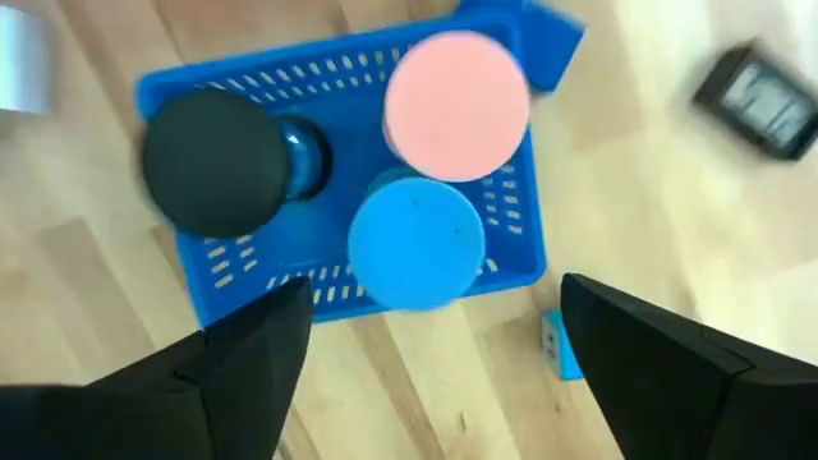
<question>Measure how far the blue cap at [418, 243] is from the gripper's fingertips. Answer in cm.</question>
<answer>2.9 centimeters</answer>
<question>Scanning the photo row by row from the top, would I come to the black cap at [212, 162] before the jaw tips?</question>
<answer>yes</answer>
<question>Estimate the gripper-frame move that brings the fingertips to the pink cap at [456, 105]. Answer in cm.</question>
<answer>right: 0.5 centimeters, then up: 4.6 centimeters, then forward: 3.6 centimeters</answer>
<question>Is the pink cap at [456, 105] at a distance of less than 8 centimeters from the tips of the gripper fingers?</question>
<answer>yes</answer>
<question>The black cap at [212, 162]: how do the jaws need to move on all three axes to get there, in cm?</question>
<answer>left: 7.0 centimeters, then up: 2.9 centimeters, then forward: 2.9 centimeters</answer>
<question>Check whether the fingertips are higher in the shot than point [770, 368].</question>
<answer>yes</answer>
